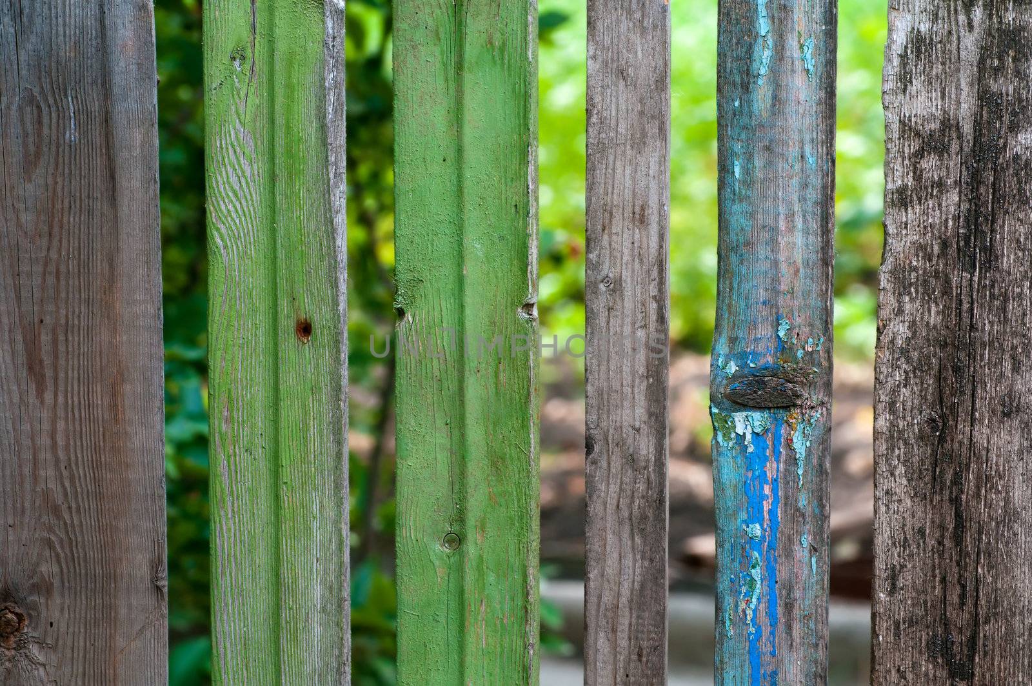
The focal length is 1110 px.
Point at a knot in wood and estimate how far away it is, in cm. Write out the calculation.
Position in the image: (765, 393)
Endpoints: (725, 390), (805, 393)
Apparent size = sqrt((805 - 725)^2 + (393 - 390)^2) = 80 px
True size: about 5.0 cm
Depth = focal length * true size / apparent size = 1110 * 5.0 / 80 = 69.4 cm
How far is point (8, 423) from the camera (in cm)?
71.3
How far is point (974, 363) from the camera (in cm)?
68.6
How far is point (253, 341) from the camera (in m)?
0.70
